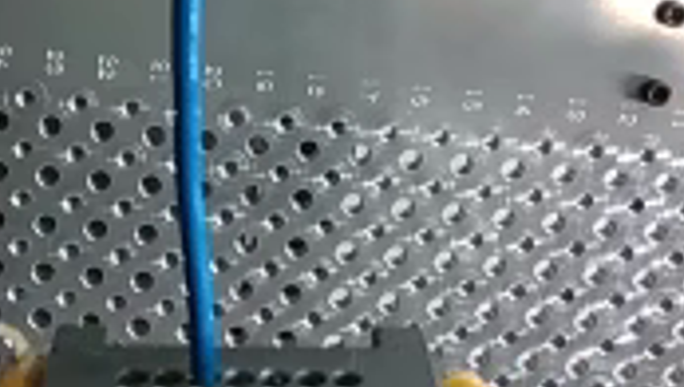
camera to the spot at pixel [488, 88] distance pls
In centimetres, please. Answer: 46.0
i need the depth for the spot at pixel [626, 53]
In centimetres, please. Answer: 46.2
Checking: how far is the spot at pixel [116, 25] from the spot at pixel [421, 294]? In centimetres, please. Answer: 16.1
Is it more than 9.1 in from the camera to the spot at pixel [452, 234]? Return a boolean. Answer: True
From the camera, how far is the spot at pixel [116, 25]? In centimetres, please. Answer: 43.9
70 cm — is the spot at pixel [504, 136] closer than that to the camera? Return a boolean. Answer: True
